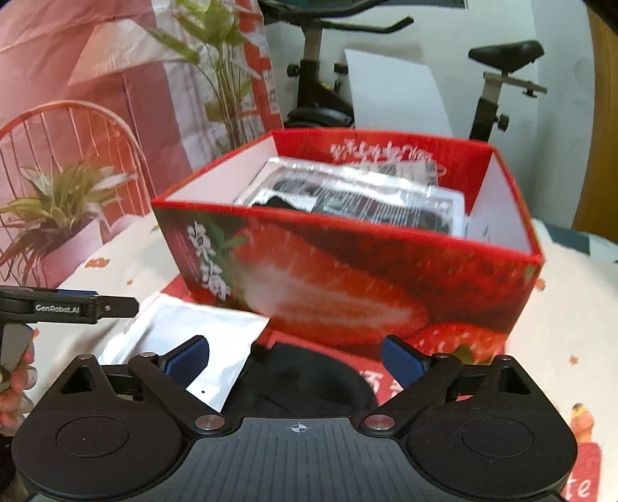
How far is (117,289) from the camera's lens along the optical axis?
360mm

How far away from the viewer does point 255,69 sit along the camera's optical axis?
67.9cm

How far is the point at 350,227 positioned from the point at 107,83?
545mm

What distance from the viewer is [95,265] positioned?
423 millimetres

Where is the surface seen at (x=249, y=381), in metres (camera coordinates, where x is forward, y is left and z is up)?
(0.220, 0.036, -0.090)

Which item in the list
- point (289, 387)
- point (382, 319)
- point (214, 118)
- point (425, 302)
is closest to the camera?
point (425, 302)

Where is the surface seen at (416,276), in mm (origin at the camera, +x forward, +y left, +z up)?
(152, -68, -4)

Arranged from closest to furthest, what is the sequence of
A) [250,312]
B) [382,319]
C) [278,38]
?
[382,319], [250,312], [278,38]

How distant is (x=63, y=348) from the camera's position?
278 mm

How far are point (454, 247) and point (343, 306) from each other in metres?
0.091

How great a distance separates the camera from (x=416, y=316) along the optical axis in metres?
0.170

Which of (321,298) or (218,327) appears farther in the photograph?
(218,327)

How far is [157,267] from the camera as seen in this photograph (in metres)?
0.382

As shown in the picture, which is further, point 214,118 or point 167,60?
point 214,118

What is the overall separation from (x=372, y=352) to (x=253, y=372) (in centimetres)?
9.7

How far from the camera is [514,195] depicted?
16.7cm

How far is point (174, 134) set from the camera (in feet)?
1.811

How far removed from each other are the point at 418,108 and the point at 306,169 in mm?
666

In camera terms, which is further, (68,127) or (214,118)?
(214,118)

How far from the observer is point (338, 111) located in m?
0.844

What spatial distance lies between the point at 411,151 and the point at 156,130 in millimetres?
500

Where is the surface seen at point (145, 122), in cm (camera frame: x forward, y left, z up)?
(47.7, 30.5, 30.1)

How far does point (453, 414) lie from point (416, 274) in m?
0.106
